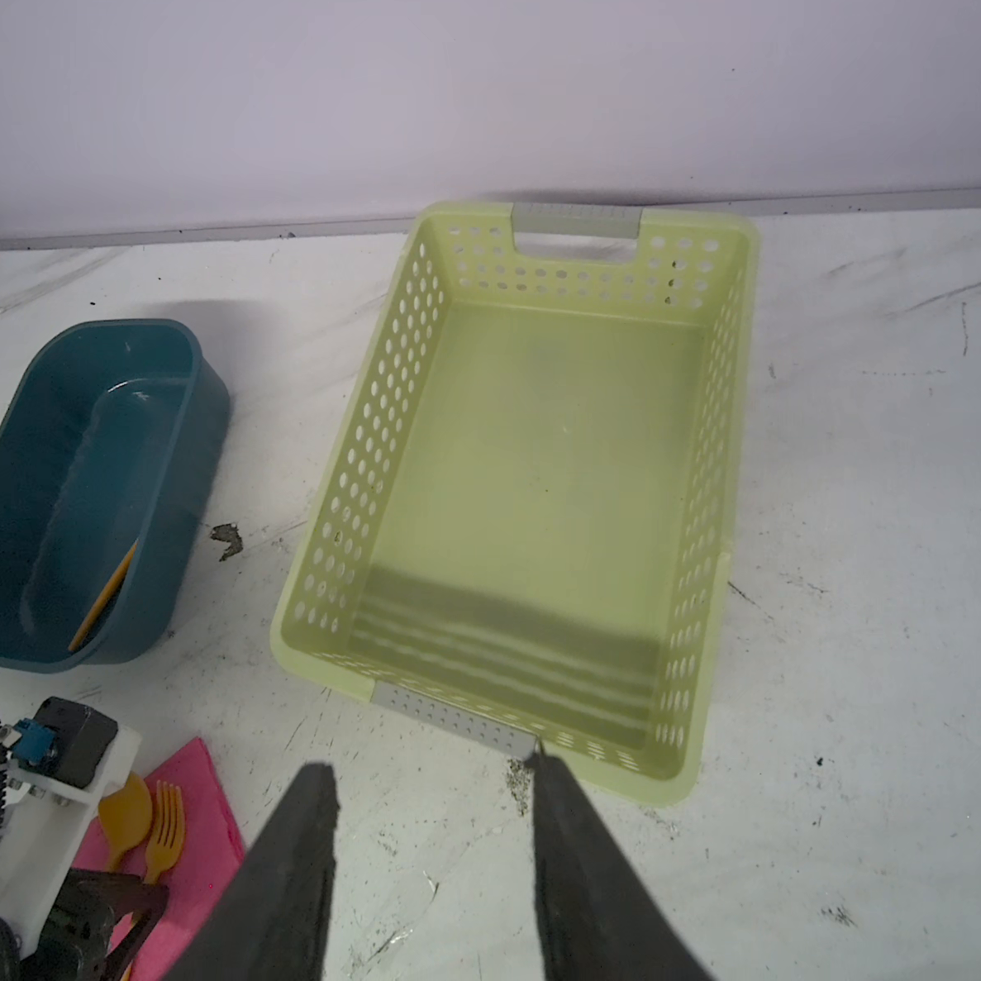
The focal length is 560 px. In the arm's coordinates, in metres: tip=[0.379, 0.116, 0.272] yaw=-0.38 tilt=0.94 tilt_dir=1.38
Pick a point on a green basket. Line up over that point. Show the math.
Green basket: at (387, 469)
Where the gripper would land: (533, 764)
Gap right in the picture ≈ -0.083 m
Gap up in the picture ≈ 0.172 m
Picture right, in the arm's axes = (cos(yaw), sin(yaw)) = (cos(-0.38), sin(-0.38)) = (0.929, -0.371)
Picture up, in the arm's axes = (-sin(yaw), cos(yaw)) = (0.371, 0.929)
Move = gap right * picture right + gap up * picture up = -0.083 * (0.929, -0.371) + 0.172 * (0.371, 0.929) = (-0.013, 0.191) m
New position = tip + move = (0.379, 0.116) + (-0.013, 0.191) = (0.366, 0.307) m
Length of the move = sqrt((-0.013)^2 + 0.191^2) = 0.191 m
Lined up already (within 0.02 m)? 0.191 >= 0.02, so no
